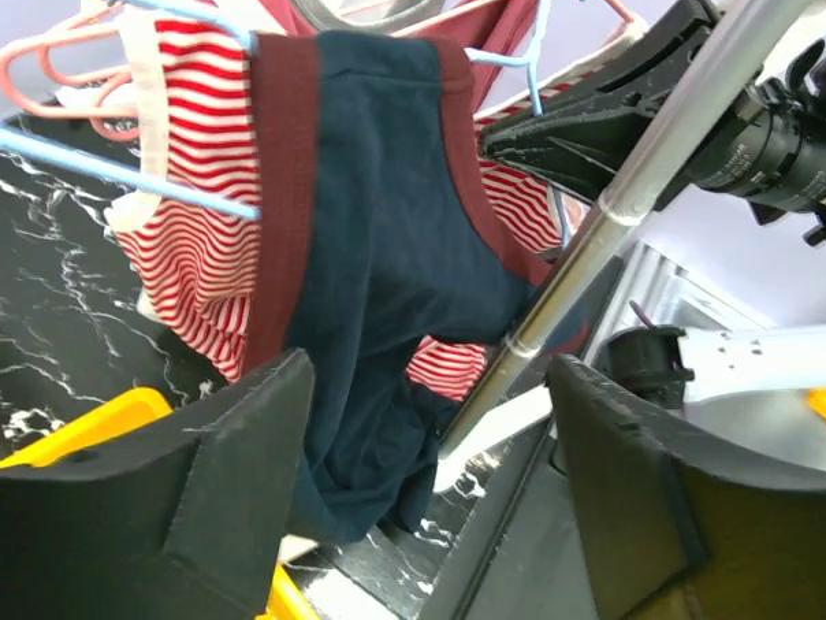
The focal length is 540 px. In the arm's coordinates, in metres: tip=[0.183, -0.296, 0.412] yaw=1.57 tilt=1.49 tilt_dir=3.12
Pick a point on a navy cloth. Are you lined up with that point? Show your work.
Navy cloth: at (400, 251)
Where the gripper would land, going straight down: (311, 575)
Offset right in the picture: about -0.004 m
Offset up in the picture: about 0.074 m
Picture right, in the arm's axes = (cos(yaw), sin(yaw)) = (cos(1.57), sin(1.57)) = (0.001, 1.000)
Picture up, in the arm's axes = (-sin(yaw), cos(yaw)) = (-1.000, 0.001)
Move = offset right * picture right + offset up * picture up = -0.004 * (0.001, 1.000) + 0.074 * (-1.000, 0.001) = (-0.074, -0.004) m
New position = tip + move = (0.183, -0.296) + (-0.074, -0.004) = (0.109, -0.300) m
Distance to move = sqrt((-0.074)^2 + (-0.004)^2) = 0.074 m
Lined up (within 0.02 m)? 0.074 >= 0.02, so no
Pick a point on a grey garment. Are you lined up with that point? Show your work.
Grey garment: at (420, 7)
Where the gripper would land, going straight down: (311, 575)
Offset right in the picture: about 0.001 m
Offset up in the picture: about 0.300 m
Picture right, in the arm's axes = (cos(yaw), sin(yaw)) = (cos(1.57), sin(1.57)) = (0.001, 1.000)
Picture up, in the arm's axes = (-sin(yaw), cos(yaw)) = (-1.000, 0.001)
Move = offset right * picture right + offset up * picture up = 0.001 * (0.001, 1.000) + 0.300 * (-1.000, 0.001) = (-0.300, 0.001) m
New position = tip + move = (0.183, -0.296) + (-0.300, 0.001) = (-0.117, -0.295) m
Distance to move = sqrt((-0.300)^2 + 0.001^2) = 0.300 m
Lined up (within 0.02 m)? 0.300 >= 0.02, so no
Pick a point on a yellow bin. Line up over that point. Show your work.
Yellow bin: at (138, 407)
Where the gripper would land, going straight down: (311, 575)
Offset right in the picture: about -0.164 m
Offset up in the picture: about 0.110 m
Picture right, in the arm's axes = (cos(yaw), sin(yaw)) = (cos(1.57), sin(1.57)) = (0.001, 1.000)
Picture up, in the arm's axes = (-sin(yaw), cos(yaw)) = (-1.000, 0.001)
Move = offset right * picture right + offset up * picture up = -0.164 * (0.001, 1.000) + 0.110 * (-1.000, 0.001) = (-0.110, -0.164) m
New position = tip + move = (0.183, -0.296) + (-0.110, -0.164) = (0.073, -0.460) m
Distance to move = sqrt((-0.110)^2 + (-0.164)^2) = 0.197 m
Lined up already (within 0.02 m)? 0.197 >= 0.02, so no
